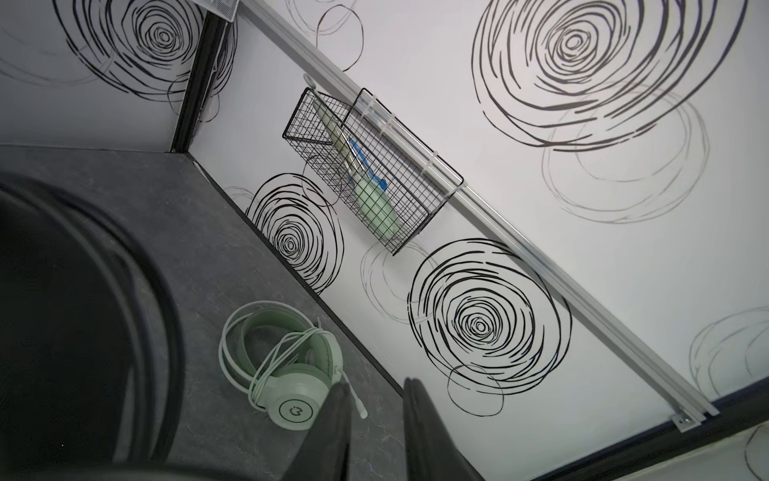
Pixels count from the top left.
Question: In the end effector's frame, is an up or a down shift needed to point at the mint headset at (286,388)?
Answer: down

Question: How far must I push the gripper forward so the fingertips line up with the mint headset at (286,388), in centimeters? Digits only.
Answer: 20.1

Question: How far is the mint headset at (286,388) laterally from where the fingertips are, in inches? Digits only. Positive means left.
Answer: +5.1

